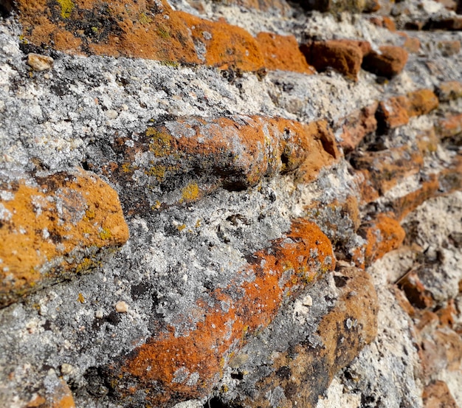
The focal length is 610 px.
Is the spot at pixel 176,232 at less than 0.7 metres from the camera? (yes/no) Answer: Yes.
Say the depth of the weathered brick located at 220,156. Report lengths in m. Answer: 0.503 metres.
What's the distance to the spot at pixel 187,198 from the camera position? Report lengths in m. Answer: 0.508 metres.
